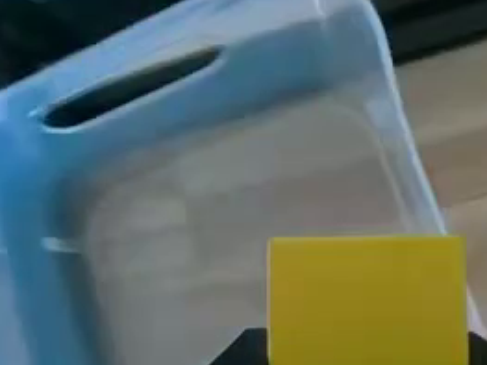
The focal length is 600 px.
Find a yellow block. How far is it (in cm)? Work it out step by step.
Position in the image: (367, 293)
Endpoints: (269, 330), (465, 330)
Apparent size = 465 - 269 = 196 px
Actual size ≈ 2.9 cm
Distance from the camera = focal length * actual size / apparent size = 600 * 2.9 / 196 = 8.9 cm
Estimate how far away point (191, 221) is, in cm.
22.3
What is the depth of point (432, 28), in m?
0.20
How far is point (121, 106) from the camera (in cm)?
21.3
